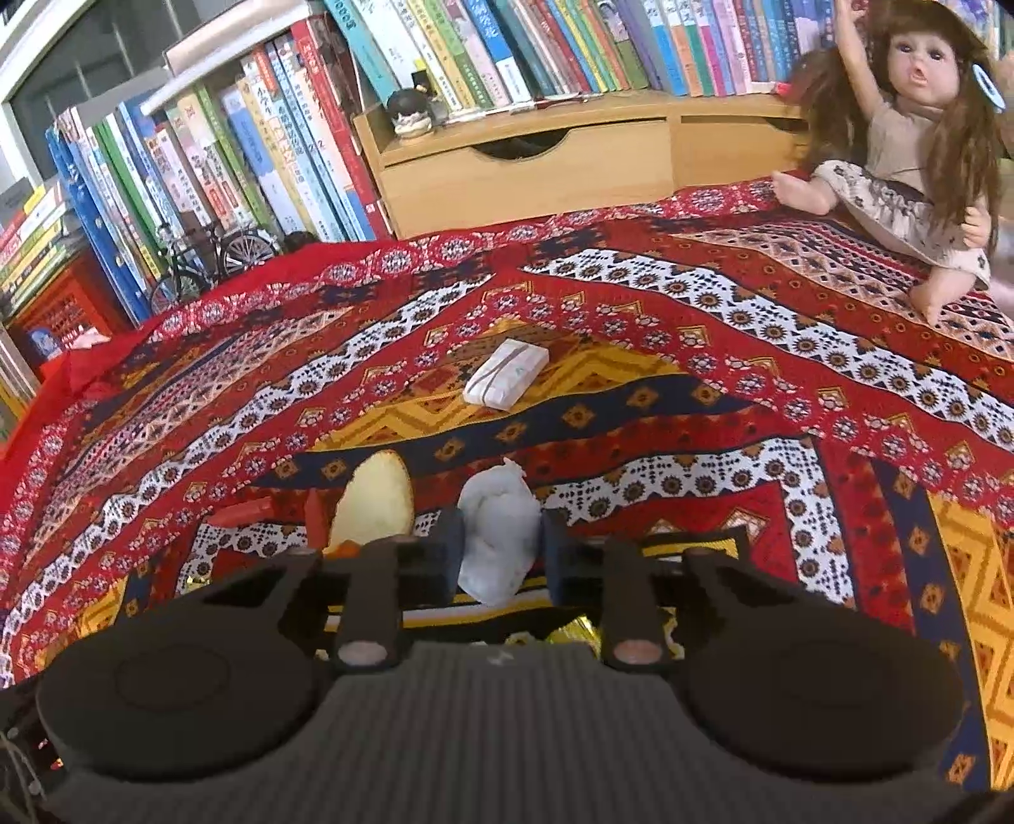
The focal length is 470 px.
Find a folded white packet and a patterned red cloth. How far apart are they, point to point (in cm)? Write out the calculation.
Folded white packet: at (506, 381), depth ≈ 23.5 cm
Patterned red cloth: at (698, 305), depth ≈ 25.1 cm
Gap across the image ≈ 12.0 cm
Depth gap = 25.1 - 23.5 = 1.6 cm
Total distance = √(gap across the image² + depth gap²) = √(12.0² + 1.6²) = 12.1 cm
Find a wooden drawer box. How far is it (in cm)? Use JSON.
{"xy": [526, 159], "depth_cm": 33.5}
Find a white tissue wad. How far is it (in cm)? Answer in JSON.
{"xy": [498, 527], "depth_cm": 12.6}
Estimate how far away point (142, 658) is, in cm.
4.3
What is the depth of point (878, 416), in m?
0.177
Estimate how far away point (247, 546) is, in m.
0.209
